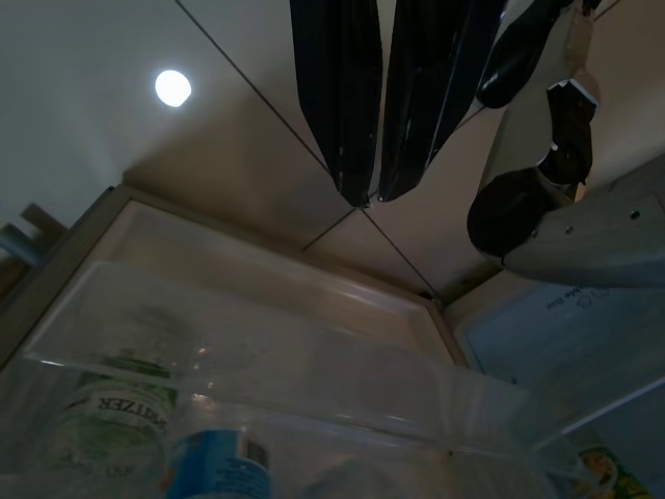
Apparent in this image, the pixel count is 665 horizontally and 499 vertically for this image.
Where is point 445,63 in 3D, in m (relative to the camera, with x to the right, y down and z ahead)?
(0.019, -0.032, 0.069)

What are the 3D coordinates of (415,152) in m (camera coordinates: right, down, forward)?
(0.017, -0.021, 0.084)

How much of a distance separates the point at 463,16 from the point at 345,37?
1.9 centimetres

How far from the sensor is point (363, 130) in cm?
7.9

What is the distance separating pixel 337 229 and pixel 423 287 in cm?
21.8

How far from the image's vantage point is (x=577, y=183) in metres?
0.43

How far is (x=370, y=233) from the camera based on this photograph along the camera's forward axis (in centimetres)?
69.8

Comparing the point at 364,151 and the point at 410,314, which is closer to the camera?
the point at 364,151

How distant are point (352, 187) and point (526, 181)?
0.36 meters

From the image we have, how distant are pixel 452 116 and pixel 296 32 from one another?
33 mm

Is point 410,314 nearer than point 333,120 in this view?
No

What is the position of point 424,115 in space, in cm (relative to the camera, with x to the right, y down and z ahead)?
(1.7, -2.6, 7.7)

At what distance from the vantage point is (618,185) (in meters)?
0.33

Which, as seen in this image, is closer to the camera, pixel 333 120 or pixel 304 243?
pixel 333 120

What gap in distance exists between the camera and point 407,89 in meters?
0.07

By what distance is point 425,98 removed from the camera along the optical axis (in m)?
0.07

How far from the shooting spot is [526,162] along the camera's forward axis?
16.37 inches

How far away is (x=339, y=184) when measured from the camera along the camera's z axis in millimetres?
92

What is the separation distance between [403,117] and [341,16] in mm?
21

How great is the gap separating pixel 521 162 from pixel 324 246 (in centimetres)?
36.3

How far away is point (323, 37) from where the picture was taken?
6.8 centimetres
